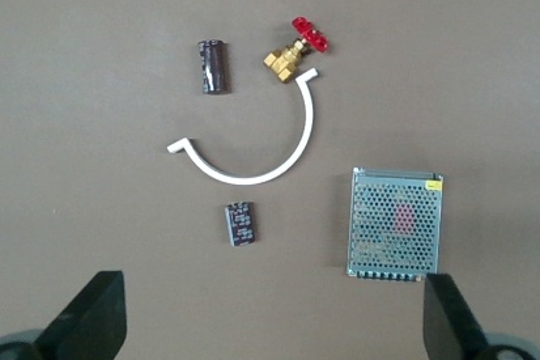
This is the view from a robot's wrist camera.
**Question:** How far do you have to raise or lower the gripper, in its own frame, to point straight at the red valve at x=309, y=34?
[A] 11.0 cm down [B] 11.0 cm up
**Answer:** B

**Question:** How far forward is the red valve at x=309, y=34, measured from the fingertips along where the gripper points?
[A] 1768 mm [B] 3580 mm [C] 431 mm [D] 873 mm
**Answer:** C

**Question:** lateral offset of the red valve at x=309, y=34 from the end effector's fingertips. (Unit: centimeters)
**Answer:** 1.3 cm right

